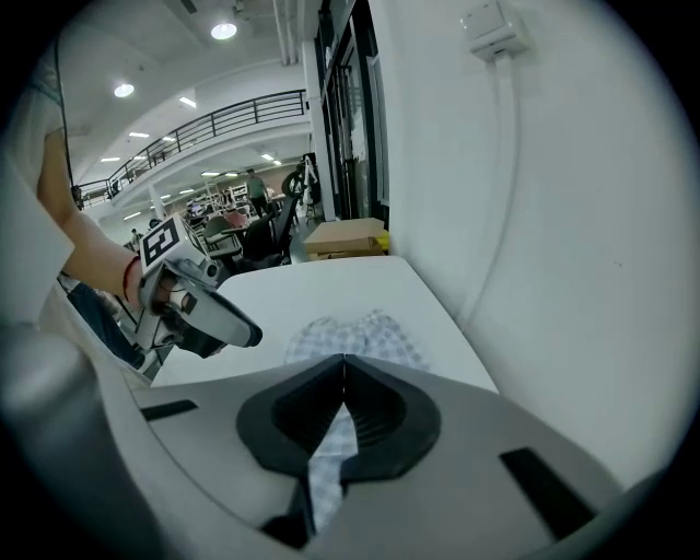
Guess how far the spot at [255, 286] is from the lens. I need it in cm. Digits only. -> 44.6
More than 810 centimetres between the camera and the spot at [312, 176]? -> no
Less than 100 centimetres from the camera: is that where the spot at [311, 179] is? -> no
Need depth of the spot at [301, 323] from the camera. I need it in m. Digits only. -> 0.314
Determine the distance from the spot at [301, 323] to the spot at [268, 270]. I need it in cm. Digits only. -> 29.0
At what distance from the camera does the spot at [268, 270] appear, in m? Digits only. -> 0.520
